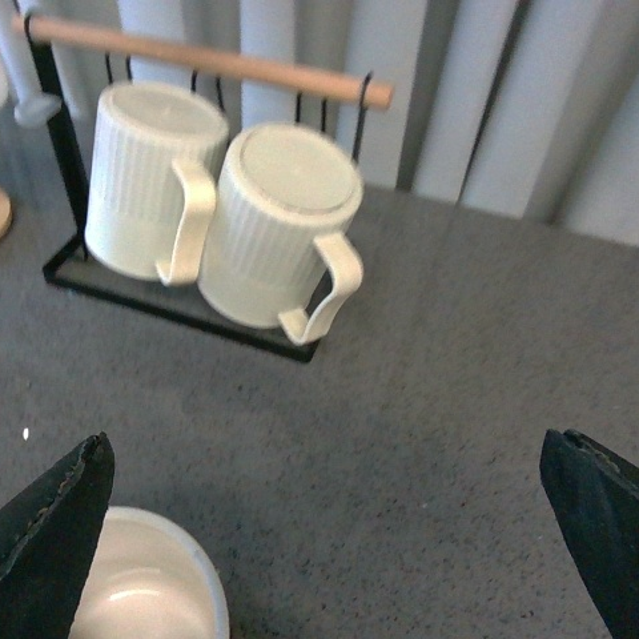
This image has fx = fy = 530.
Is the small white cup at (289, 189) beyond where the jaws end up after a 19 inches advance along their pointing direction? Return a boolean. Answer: False
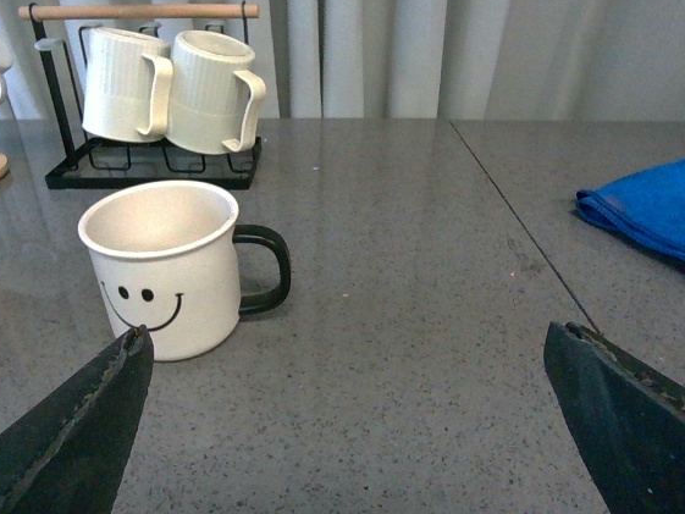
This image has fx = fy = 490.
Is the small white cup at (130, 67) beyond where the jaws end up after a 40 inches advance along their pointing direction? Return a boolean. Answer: False
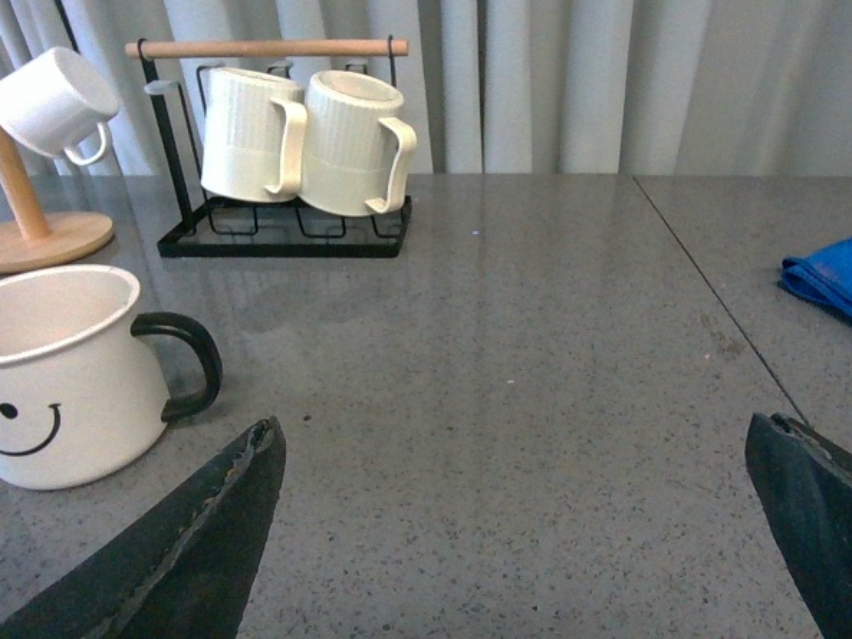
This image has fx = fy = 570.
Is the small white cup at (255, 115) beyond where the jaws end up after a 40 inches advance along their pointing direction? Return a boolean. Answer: False
